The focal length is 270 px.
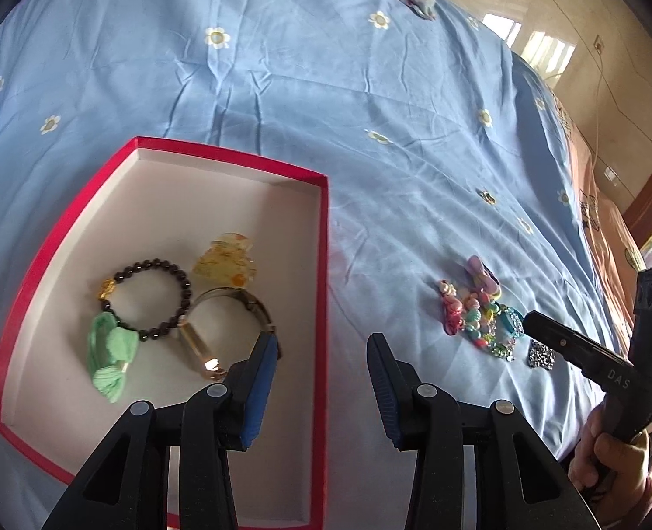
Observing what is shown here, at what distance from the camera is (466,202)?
0.36 metres

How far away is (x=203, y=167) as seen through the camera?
23.8 centimetres

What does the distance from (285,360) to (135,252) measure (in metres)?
0.14

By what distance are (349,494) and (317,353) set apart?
93 mm

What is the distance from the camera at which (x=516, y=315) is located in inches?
9.59

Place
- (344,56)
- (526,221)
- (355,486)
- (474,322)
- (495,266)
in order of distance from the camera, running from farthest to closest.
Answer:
(526,221) > (344,56) > (495,266) > (474,322) > (355,486)

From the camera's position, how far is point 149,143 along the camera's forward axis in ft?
0.69

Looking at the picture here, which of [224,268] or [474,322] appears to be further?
[474,322]

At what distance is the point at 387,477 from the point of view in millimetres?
126

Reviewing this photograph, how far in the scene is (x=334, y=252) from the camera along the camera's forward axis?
0.23 m

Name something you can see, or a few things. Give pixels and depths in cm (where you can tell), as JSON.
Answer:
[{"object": "red box", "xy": [320, 263], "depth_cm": 19.6}, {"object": "light blue cover", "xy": [334, 93], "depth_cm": 41.1}, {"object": "tiled floor", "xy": [596, 49]}]

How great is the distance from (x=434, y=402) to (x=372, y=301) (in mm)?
143

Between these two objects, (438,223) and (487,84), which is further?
(487,84)

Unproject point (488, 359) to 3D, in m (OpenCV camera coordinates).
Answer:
(0.149, 0.084, 0.202)

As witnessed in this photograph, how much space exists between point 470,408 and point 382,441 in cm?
9.9

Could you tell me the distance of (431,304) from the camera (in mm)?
229

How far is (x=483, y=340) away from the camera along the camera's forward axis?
0.21m

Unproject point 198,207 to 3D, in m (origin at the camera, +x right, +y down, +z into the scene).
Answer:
(-0.111, -0.051, 0.214)
